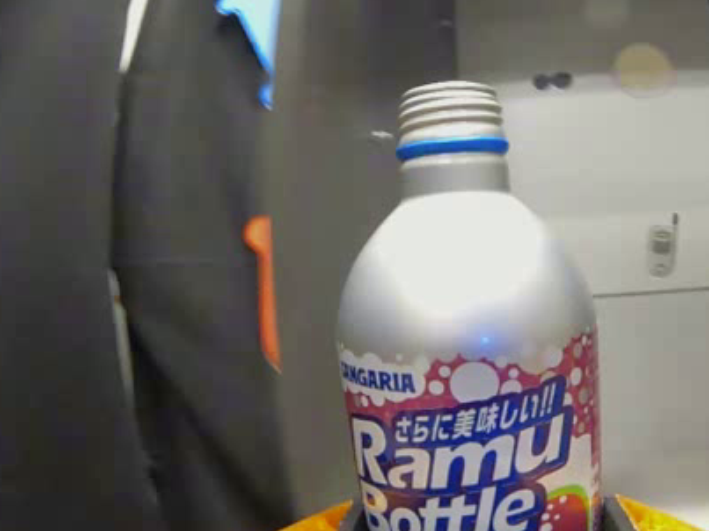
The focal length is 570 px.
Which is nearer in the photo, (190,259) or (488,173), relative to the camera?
(488,173)

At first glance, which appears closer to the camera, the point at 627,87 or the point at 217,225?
the point at 627,87

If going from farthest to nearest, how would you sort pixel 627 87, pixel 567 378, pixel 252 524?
pixel 252 524, pixel 627 87, pixel 567 378

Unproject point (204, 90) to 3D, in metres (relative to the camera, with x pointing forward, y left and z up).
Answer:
(0.867, 0.260, 0.317)

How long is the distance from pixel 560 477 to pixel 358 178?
207 millimetres

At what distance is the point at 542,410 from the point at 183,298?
786mm

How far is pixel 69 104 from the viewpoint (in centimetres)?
81.9

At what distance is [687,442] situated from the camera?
390 mm

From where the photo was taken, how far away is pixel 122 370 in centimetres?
85.9

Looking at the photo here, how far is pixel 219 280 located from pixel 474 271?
0.735m

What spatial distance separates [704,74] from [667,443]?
1.224 feet

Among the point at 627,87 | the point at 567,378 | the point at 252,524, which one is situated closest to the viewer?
the point at 567,378

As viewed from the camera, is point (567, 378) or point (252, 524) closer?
point (567, 378)

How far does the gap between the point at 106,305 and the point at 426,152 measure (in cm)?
86.1

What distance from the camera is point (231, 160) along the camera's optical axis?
2.693ft

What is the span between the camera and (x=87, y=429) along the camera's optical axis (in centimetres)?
78.9

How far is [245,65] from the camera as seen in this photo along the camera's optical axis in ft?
2.765

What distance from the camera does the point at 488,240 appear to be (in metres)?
0.102

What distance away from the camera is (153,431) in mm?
854

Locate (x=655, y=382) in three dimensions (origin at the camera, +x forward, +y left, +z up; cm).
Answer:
(40.4, -24.2, -11.3)

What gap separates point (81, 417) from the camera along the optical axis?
78.8 centimetres

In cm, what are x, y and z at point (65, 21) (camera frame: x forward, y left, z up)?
(80.0, 53.5, 45.7)

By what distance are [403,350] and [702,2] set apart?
1.696ft
